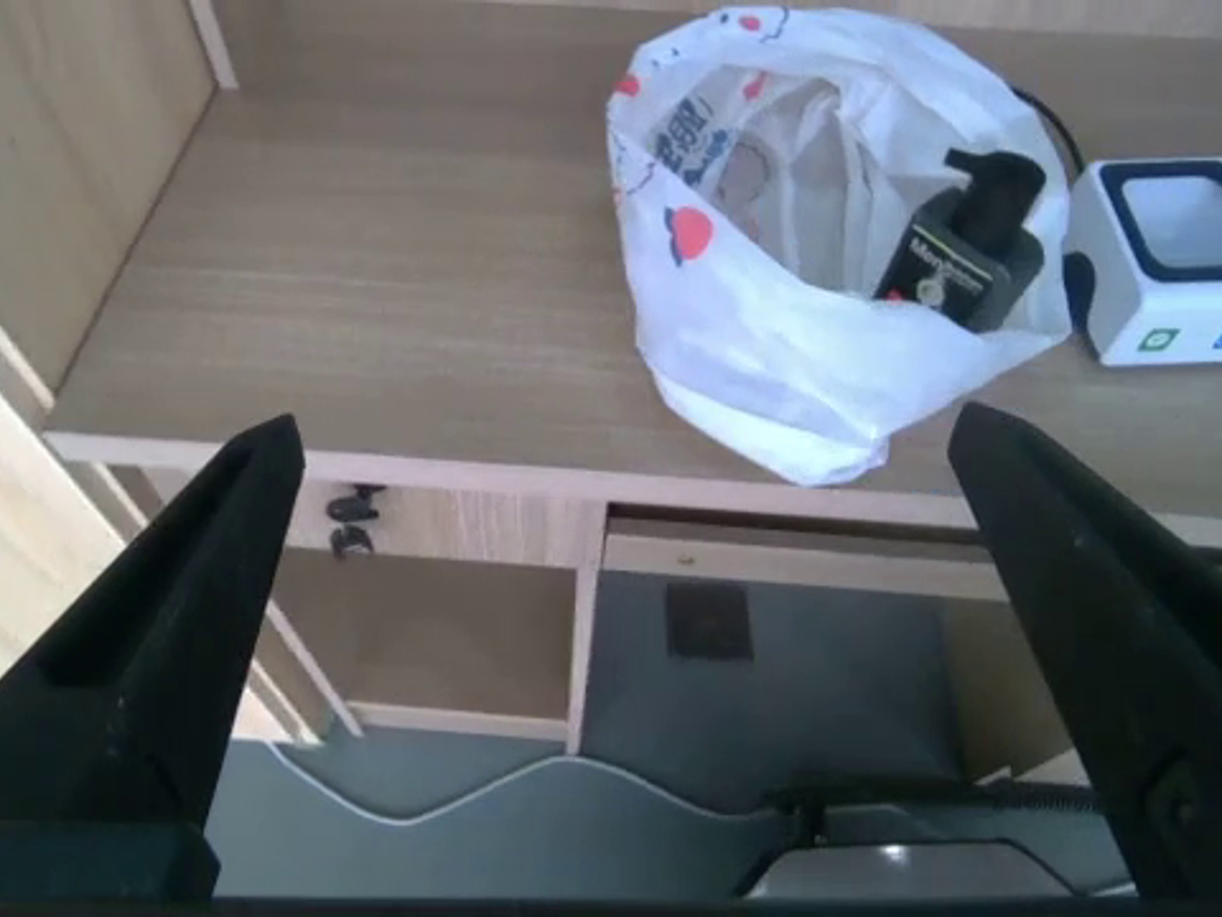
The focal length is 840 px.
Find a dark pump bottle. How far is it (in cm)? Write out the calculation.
Pixel: (963, 243)
Endpoints: (917, 210), (1039, 268)
Apparent span = sqrt((1039 - 917)**2 + (268 - 210)**2) = 135 px
True span ~ 6.4 cm
Distance from the camera = focal length * true span / apparent span = 840 * 6.4 / 135 = 39.8 cm
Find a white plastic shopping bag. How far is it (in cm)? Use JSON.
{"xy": [813, 243], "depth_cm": 54.3}
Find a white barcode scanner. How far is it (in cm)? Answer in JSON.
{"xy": [1182, 255], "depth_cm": 46.8}
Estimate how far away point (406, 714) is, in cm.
101.1
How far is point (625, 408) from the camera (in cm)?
47.0
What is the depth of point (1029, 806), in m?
1.043
